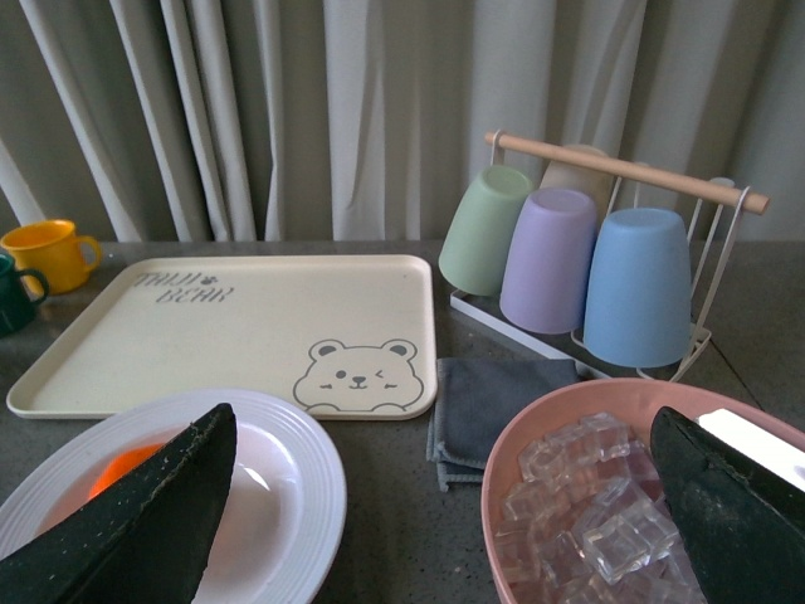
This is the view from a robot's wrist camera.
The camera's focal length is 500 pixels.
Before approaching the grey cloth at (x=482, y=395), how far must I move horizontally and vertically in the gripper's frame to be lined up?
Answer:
Right by 5.8cm / down by 20.4cm
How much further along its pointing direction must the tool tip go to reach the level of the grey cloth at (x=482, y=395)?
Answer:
Approx. 25.1cm
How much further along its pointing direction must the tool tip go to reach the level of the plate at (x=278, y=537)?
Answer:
Approx. 12.8cm
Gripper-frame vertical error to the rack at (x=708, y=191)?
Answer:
Down by 4.1cm
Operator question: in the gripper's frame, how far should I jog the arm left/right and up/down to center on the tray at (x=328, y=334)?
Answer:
Left by 8.5cm / down by 21.2cm
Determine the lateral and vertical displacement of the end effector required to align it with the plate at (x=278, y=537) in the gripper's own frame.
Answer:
Left by 8.8cm / down by 21.9cm
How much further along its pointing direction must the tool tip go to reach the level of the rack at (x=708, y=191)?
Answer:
Approx. 29.0cm
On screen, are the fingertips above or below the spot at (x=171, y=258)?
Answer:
Below
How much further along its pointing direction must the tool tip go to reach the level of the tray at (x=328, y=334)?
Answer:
Approx. 35.8cm
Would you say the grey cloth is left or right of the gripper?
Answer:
Right
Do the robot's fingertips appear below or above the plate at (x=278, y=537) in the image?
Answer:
Above
